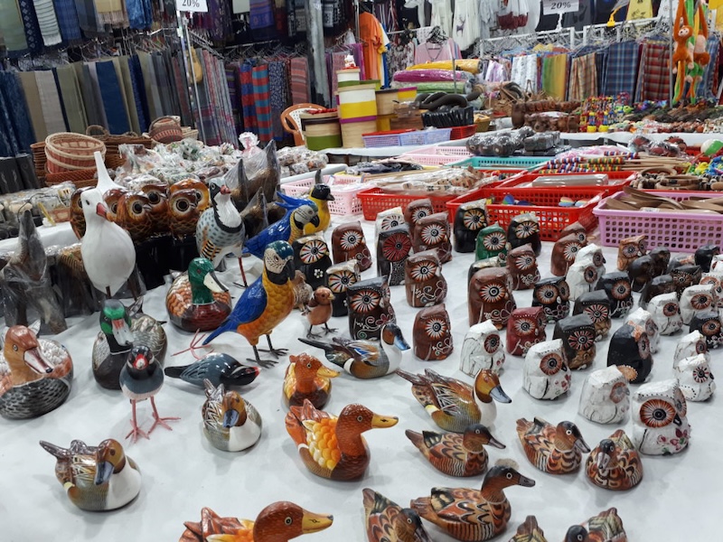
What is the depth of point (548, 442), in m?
0.652
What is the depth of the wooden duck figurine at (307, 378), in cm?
69.0
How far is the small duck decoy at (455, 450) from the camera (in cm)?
68.4
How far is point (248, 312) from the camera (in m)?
0.933
